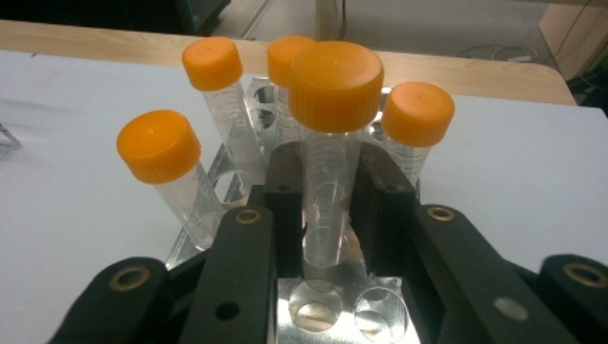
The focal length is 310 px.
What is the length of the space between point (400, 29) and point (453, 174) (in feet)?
5.84

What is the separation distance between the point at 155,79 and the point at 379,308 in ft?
1.05

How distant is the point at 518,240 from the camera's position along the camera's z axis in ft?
0.68

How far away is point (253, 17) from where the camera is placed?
6.243 ft

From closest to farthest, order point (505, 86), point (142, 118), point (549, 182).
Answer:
point (142, 118) < point (549, 182) < point (505, 86)

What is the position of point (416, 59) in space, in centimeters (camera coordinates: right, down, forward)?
(13.6, -13.5, 37.3)

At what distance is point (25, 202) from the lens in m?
0.23

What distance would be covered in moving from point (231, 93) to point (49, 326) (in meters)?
0.18

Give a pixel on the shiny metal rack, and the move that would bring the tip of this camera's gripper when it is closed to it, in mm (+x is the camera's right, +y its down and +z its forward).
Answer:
(337, 304), offset (3, 41, -2)

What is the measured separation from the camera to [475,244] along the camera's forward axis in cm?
6.4

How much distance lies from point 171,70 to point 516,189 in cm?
34.3

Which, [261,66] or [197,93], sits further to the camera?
[261,66]

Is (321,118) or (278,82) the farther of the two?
(278,82)

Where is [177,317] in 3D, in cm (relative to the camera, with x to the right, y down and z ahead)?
(-2.5, 2.9, 6.2)

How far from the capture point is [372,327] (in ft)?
0.35

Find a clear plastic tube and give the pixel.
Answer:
(326, 215)

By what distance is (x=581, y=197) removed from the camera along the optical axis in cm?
22.8

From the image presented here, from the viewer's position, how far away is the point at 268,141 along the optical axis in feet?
0.54

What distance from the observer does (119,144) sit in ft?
0.28
